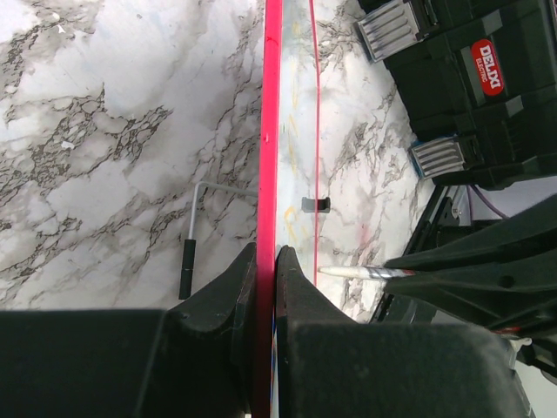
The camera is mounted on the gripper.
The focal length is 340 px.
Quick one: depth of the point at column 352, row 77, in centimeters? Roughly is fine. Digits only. 49
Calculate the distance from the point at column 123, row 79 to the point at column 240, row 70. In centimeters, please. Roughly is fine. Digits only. 12
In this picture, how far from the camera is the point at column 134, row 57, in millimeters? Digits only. 284
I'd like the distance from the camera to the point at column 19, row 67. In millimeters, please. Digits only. 232
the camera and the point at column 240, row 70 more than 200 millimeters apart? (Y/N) Y
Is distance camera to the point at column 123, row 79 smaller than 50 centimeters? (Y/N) Y
